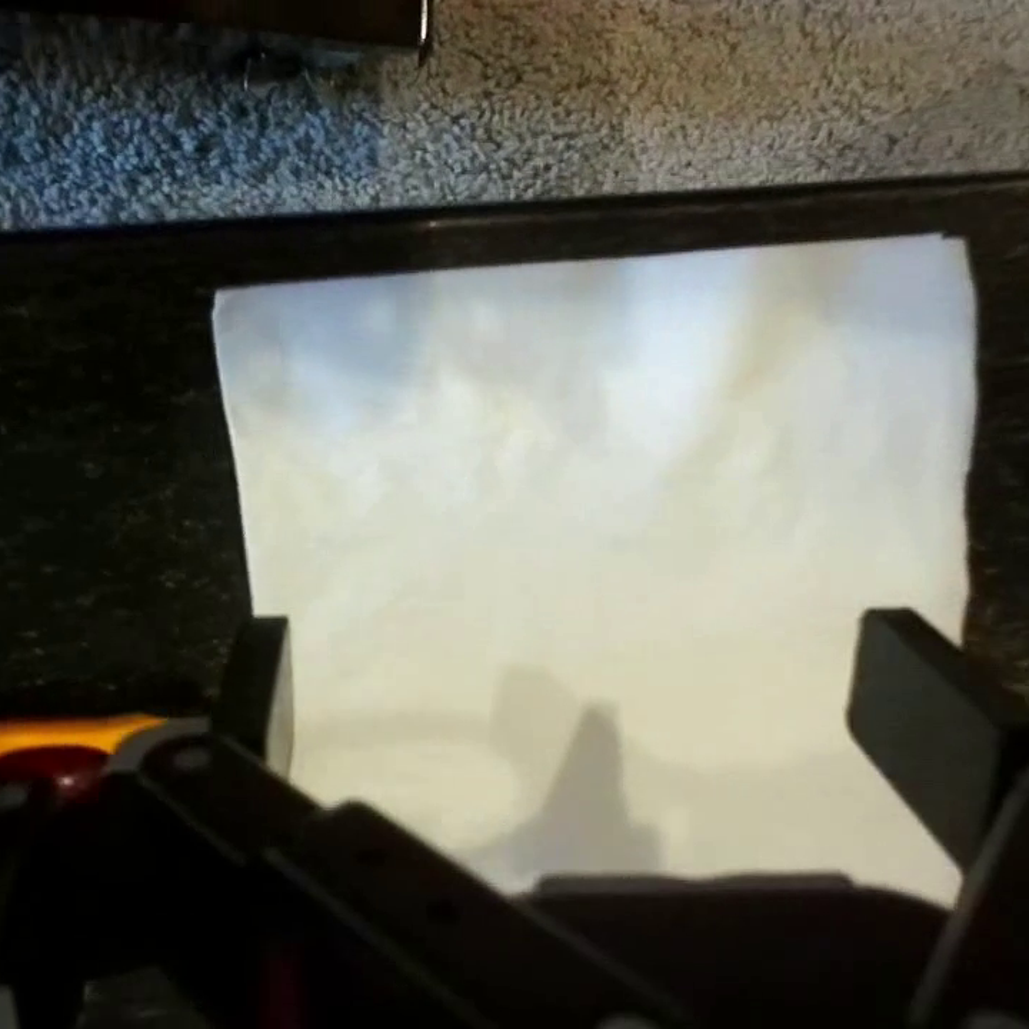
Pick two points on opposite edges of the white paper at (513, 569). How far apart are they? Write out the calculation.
Physical size ≈ 16.6 cm
Opposite edges: (249, 569), (965, 569)
Size in pixels = 965 − 249 = 716 px
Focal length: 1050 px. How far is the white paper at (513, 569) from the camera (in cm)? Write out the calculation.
Distance from the camera = focal length × physical size ÷ size in pixels = 1050 × 16.6 ÷ 716 = 24.3 cm
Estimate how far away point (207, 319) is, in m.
0.210
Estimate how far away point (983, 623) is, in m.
0.249
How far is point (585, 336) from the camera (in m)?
0.222
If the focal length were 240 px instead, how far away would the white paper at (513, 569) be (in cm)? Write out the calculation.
Distance from the camera = focal length × physical size ÷ size in pixels = 240 × 16.6 ÷ 716 = 5.6 cm
